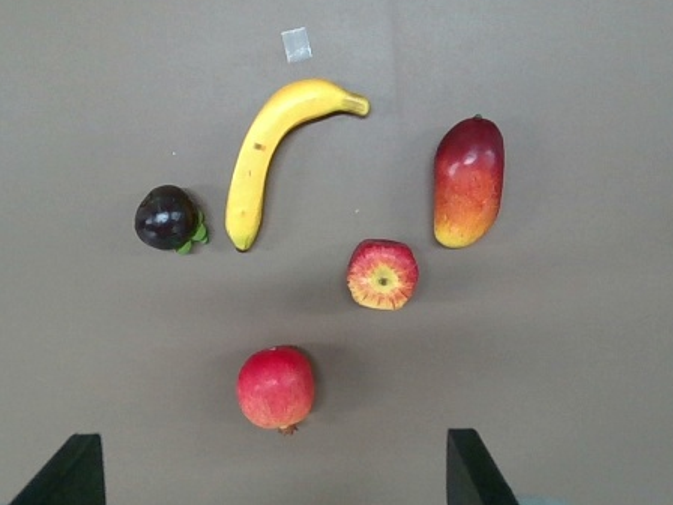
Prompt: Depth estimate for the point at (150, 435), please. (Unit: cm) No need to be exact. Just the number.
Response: 63

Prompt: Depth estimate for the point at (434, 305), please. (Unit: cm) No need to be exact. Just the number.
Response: 60

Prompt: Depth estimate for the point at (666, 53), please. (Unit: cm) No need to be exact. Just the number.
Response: 54

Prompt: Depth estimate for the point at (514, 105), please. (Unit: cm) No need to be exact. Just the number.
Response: 56

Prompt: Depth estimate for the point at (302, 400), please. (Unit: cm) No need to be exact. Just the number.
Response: 56

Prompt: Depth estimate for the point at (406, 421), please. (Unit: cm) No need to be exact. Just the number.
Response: 62

